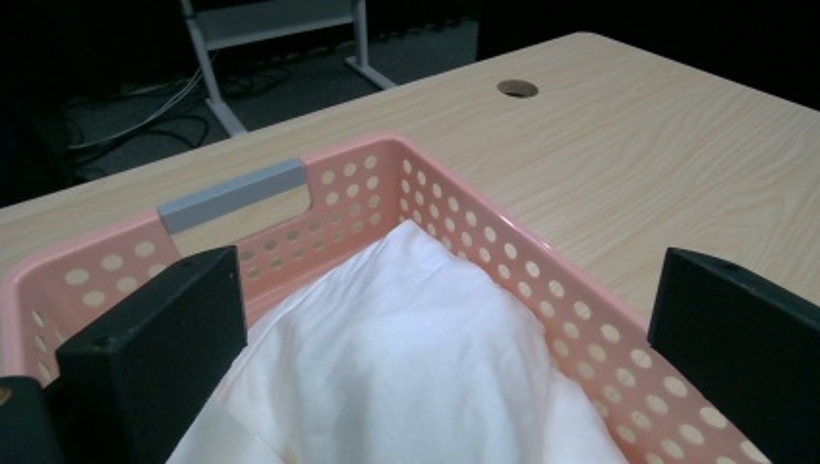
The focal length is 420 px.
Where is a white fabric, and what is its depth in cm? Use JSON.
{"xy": [393, 372], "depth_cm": 15.7}
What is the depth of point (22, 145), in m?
1.17
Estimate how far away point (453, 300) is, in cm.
18.7
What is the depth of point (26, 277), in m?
0.19
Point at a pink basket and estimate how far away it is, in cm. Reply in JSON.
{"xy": [378, 182], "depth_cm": 28.4}
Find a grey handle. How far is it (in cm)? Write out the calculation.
Position in the image: (192, 209)
Edges: (163, 220), (302, 171)
Size in the image = √((302 - 163)² + (220 - 171)²) = 147 px
True size ≈ 7.7 cm
Depth = focal length · true size / size in the image = 420 · 7.7 / 147 = 22.0 cm
